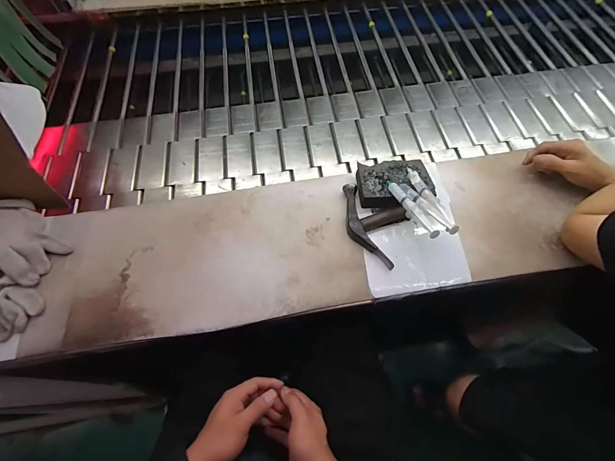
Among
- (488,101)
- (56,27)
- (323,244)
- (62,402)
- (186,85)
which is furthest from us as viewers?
(186,85)

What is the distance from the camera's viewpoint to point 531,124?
29.05 inches

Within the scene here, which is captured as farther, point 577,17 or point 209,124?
point 577,17

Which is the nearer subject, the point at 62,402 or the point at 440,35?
the point at 62,402

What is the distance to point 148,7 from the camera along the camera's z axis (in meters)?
0.918

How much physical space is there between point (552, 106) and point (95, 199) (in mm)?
1114

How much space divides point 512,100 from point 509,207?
1.263 feet

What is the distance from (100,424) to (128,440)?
134mm

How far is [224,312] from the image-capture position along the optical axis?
47.8 cm

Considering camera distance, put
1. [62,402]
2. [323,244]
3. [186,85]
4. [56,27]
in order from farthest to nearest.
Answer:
1. [186,85]
2. [56,27]
3. [62,402]
4. [323,244]

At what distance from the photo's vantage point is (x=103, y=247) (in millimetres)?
539

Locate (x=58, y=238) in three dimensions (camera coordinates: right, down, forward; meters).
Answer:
(-0.438, 0.015, 0.544)

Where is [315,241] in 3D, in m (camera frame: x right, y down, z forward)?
(0.014, 0.019, 0.533)

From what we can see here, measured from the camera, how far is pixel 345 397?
522 millimetres

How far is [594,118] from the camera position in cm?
74.2

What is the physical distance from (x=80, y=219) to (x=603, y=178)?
0.942 m

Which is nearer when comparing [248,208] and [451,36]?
[248,208]

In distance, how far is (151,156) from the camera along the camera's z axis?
0.704m

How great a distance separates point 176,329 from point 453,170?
1.926ft

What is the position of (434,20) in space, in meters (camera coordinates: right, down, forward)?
(0.400, -0.661, 0.952)

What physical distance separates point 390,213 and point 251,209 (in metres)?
0.254

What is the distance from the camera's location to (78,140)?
0.732m

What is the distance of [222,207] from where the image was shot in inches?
22.60
